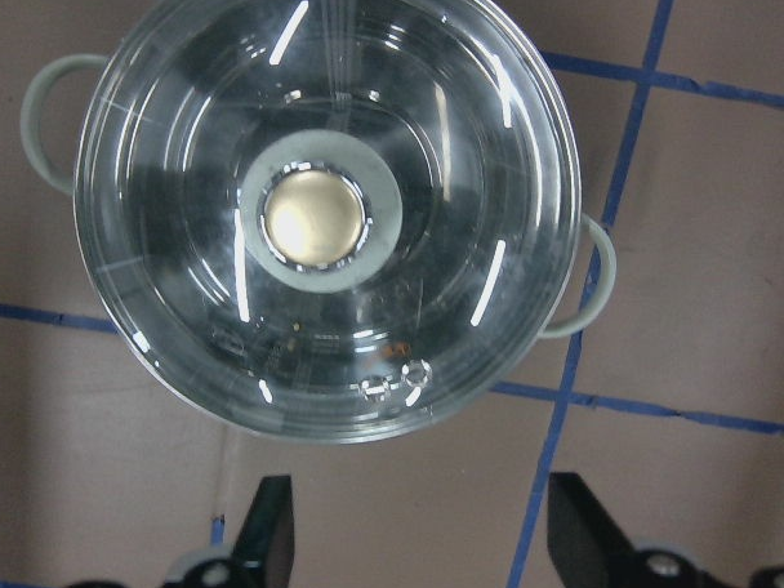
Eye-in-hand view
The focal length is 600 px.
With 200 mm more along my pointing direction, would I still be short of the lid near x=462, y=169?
No
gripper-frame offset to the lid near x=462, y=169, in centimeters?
Right: 3.3 cm / up: 10.0 cm / forward: 16.0 cm
